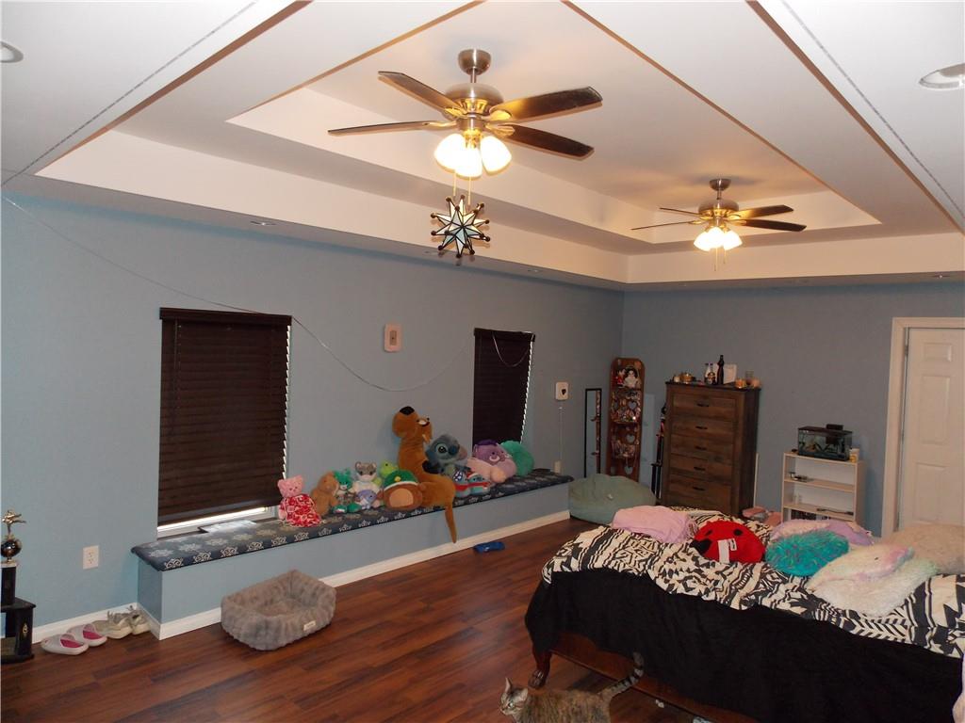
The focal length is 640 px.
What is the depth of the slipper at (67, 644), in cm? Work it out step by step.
Edges: (41, 642), (88, 647)
Real size across the line of sight ≈ 26.1 cm
Apparent size = sqrt((88 - 41)^2 + (647 - 642)^2) = 47 px
Depth = focal length * real size / apparent size = 640 * 26.1 / 47 = 355.4 cm
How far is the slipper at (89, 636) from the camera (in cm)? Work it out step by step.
Edges: (67, 631), (107, 640)
Real size across the line of sight ≈ 22.7 cm
Apparent size = sqrt((107 - 67)^2 + (640 - 631)^2) = 41 px
Depth = focal length * real size / apparent size = 640 * 22.7 / 41 = 354.3 cm
